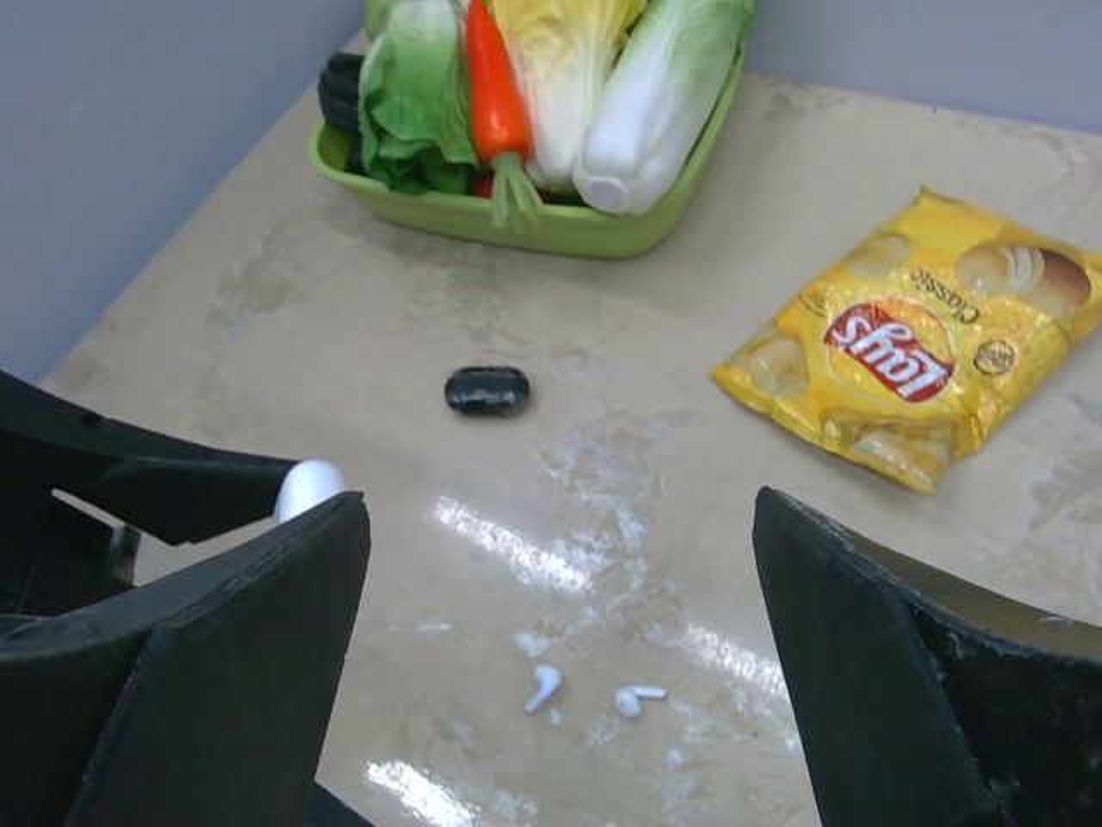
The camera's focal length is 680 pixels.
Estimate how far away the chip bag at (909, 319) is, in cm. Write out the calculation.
Actual size ≈ 15.6 cm
Edges: (849, 254), (1001, 419)
Apparent size = √((1001 − 849)² + (419 − 254)²) = 224 px
Depth = focal length × actual size / apparent size = 680 × 15.6 / 224 = 47.4 cm
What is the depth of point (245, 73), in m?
0.739
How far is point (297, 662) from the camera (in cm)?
10.8
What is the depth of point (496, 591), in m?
0.465
